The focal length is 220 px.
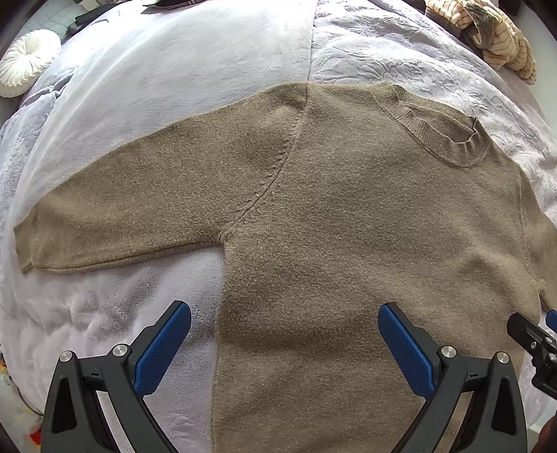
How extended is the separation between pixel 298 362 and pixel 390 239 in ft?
0.420

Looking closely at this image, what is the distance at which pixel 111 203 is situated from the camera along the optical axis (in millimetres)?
193

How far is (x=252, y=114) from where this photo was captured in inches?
8.14

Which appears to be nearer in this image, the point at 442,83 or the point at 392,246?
the point at 392,246

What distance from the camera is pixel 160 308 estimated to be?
0.572ft

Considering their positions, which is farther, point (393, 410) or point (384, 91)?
point (384, 91)

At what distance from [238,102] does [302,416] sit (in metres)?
0.314

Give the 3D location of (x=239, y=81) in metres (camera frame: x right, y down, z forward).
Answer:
(-0.047, -0.172, 0.225)

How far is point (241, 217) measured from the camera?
0.599 feet

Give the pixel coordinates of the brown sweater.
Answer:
(353,226)

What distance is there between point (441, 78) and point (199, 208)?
1.189ft

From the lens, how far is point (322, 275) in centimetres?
17.0

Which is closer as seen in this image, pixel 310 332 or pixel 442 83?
pixel 310 332

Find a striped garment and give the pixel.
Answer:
(491,29)

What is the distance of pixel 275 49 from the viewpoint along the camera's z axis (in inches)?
9.33

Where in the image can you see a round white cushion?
(27, 62)

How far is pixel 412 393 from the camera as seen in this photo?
141 millimetres

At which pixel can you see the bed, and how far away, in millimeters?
(208, 62), 232 millimeters

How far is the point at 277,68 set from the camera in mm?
228

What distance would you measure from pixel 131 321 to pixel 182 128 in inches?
8.02

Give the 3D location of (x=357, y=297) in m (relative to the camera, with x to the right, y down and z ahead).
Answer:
(0.063, 0.056, 0.165)
